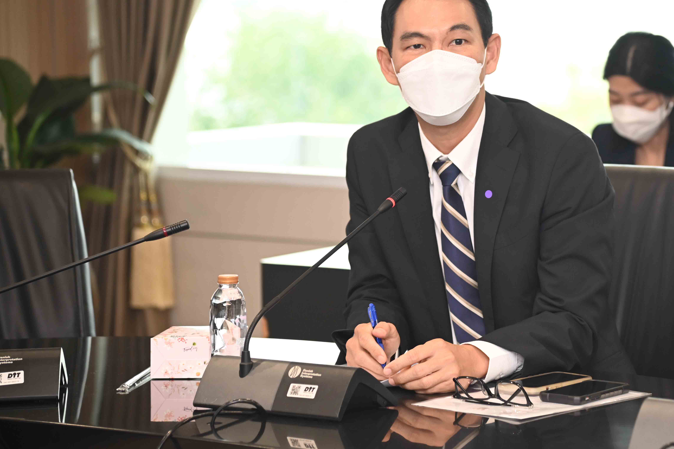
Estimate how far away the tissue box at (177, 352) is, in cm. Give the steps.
Edges: (150, 352), (210, 352)
Actual span: about 9.3 cm
Span in the image = 210 - 150 = 60 px
Focal length: about 2980 px
Depth = focal length * actual span / span in the image = 2980 * 9.3 / 60 = 461.9 cm
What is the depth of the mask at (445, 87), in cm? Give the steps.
Edges: (399, 84), (482, 84)
Actual span: about 13.1 cm
Span in the image = 482 - 399 = 83 px
Depth = focal length * actual span / span in the image = 2980 * 13.1 / 83 = 470.3 cm
